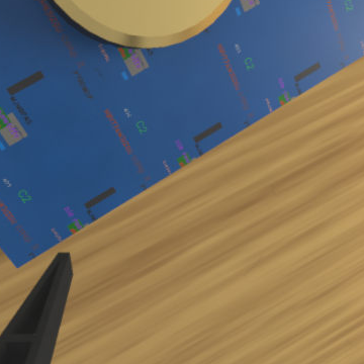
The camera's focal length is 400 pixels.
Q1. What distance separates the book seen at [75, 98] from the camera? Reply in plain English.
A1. Depth: 18 centimetres.

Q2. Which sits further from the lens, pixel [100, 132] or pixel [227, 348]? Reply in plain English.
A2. Pixel [227, 348] is further away.

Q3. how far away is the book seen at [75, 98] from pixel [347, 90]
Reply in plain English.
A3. They're about 16 centimetres apart.

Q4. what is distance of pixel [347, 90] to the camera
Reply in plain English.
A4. Estimated at 24 centimetres.

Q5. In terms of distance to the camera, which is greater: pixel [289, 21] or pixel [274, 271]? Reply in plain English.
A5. Pixel [274, 271] is further.

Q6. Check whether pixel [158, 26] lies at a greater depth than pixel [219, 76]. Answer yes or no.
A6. No.

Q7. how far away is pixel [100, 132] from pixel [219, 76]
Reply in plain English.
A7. Just about 6 centimetres.

